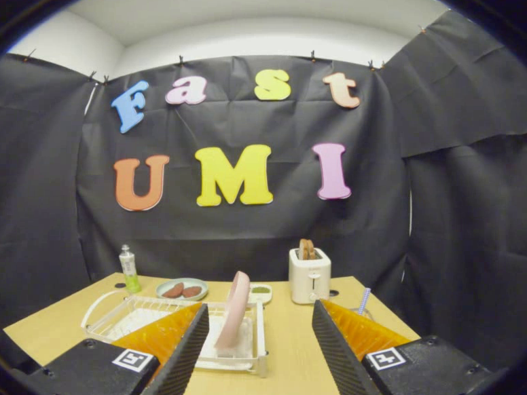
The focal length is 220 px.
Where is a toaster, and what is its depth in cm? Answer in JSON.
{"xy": [308, 271], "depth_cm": 63.8}
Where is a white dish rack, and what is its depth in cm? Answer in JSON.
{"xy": [139, 310], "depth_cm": 53.2}
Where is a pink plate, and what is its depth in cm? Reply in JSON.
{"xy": [230, 337], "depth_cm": 31.8}
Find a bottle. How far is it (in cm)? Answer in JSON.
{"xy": [128, 258], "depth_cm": 67.1}
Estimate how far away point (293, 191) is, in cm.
97.8
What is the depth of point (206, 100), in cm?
93.1
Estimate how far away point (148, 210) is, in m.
0.940
